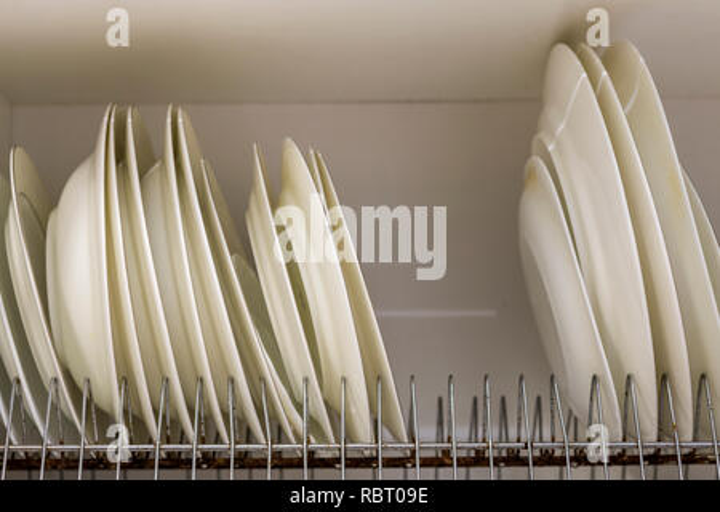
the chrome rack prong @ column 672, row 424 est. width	3 millimeters.
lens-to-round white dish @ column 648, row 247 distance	879 millimeters.
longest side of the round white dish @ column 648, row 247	255 millimeters.
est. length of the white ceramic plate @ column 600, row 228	260 millimeters.
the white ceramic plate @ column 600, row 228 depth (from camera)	895 millimeters.
